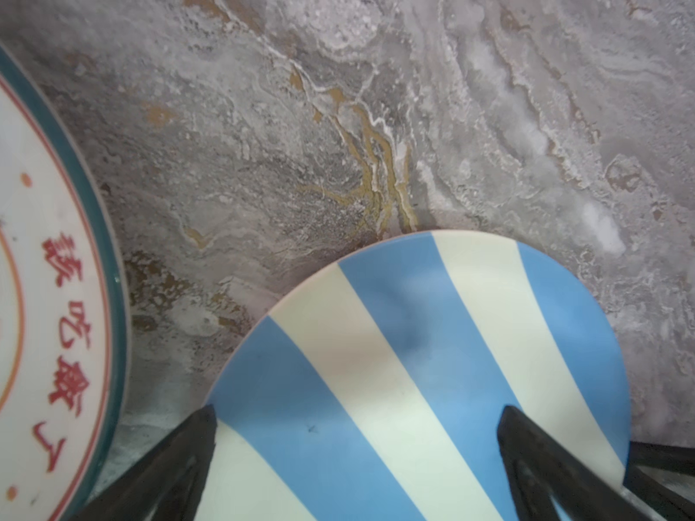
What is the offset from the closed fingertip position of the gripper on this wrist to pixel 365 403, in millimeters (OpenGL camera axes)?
(5, -6, -26)

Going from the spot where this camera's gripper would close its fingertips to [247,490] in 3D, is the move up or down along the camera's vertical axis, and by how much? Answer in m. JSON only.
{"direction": "down", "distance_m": 0.033}

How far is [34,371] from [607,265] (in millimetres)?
232

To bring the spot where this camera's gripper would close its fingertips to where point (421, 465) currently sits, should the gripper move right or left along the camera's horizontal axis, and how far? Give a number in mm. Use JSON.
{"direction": "right", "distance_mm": 31}

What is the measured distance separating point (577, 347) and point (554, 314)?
0.069 ft

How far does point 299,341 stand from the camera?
11.0 cm

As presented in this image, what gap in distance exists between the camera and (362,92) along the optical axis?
0.109 metres

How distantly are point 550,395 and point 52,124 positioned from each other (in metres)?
0.203

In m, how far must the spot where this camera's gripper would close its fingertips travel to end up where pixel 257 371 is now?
0.039

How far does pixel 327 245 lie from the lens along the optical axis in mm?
114

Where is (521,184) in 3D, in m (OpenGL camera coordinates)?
(0.077, 0.031, -0.125)

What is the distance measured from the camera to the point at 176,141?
10.0 centimetres

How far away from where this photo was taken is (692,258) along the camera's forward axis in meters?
0.149

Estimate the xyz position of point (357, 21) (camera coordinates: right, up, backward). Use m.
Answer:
(0.004, 0.081, -0.105)

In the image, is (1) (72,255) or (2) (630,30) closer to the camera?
(1) (72,255)

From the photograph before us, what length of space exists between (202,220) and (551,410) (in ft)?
0.567

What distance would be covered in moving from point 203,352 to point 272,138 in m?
0.077

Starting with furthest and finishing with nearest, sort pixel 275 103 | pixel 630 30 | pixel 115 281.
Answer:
pixel 630 30 → pixel 275 103 → pixel 115 281

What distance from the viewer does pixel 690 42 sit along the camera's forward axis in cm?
13.1

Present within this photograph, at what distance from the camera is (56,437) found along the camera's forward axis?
0.304 ft

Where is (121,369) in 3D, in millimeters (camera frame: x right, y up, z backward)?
(-63, -28, -84)

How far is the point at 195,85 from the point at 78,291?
7.0 centimetres

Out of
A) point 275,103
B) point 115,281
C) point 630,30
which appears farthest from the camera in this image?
point 630,30

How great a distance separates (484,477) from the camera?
5.41 inches

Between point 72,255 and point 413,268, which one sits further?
point 413,268

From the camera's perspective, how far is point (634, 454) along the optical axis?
14.3cm
